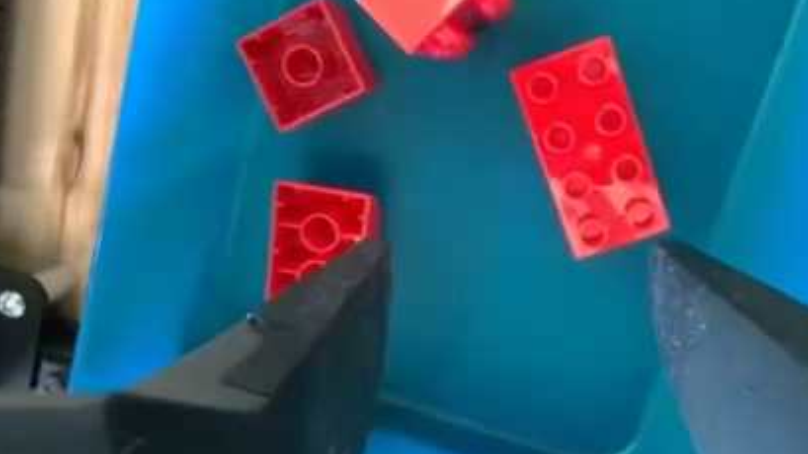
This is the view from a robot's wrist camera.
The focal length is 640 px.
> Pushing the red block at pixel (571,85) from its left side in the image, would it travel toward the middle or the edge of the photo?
the edge
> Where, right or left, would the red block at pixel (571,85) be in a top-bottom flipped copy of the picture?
right
